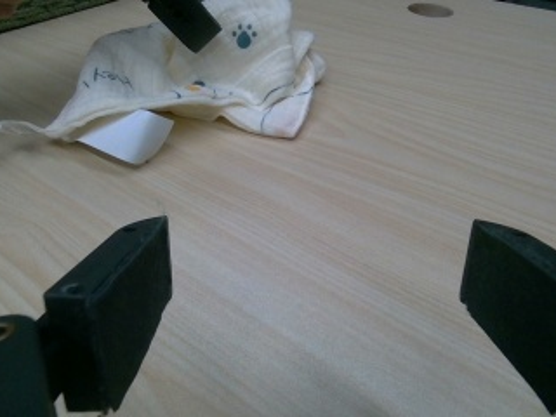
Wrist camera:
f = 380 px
Input: what is distance of point 259,115 to the camera
Output: 23.6 centimetres
Input: Which object has the greater depth, point 485,249 or point 247,23?
Output: point 247,23
Input: Need depth of point 530,197 from the camera.
Output: 19.9 centimetres
Input: Which is at a greater distance from the camera, point 233,350 or point 327,181?
Output: point 327,181
Input: How distant is point 233,350 from point 485,249?
Output: 9.2 centimetres
Input: Give me the range from the camera to point 508,63.
Output: 31.5 centimetres
